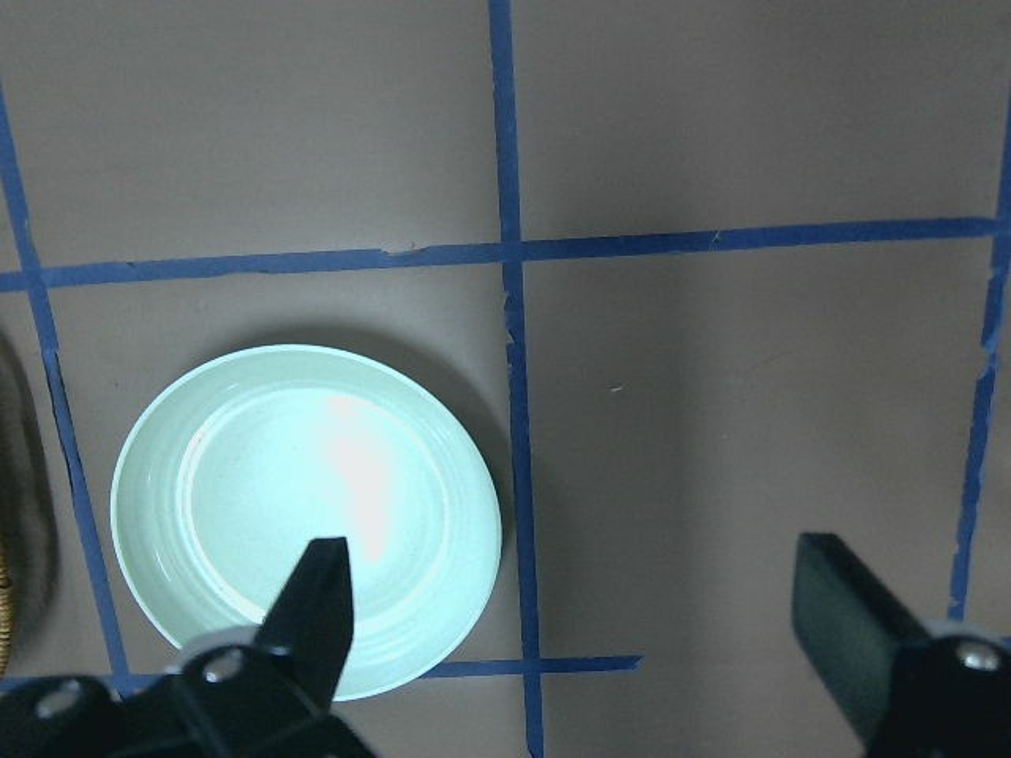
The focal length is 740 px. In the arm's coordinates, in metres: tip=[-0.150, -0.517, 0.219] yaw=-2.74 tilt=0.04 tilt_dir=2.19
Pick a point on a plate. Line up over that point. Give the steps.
Plate: pixel (281, 446)
Where the gripper would land: (546, 347)
Offset right in the picture ≈ -0.137 m
Offset up in the picture ≈ -0.049 m
Picture right, in the arm's axes = (cos(yaw), sin(yaw)) = (cos(-2.74), sin(-2.74)) = (-0.920, -0.391)
Picture up, in the arm's axes = (-sin(yaw), cos(yaw)) = (0.391, -0.920)
Move = offset right × picture right + offset up × picture up = -0.137 × (-0.920, -0.391) + (-0.049) × (0.391, -0.920) = (0.107, 0.099) m
New position = tip + move = (-0.150, -0.517) + (0.107, 0.099) = (-0.043, -0.418) m
Length of the move = √(0.107² + 0.099²) = 0.146 m
Already lined up (within 0.02 m)? 0.146 ≥ 0.02, so no
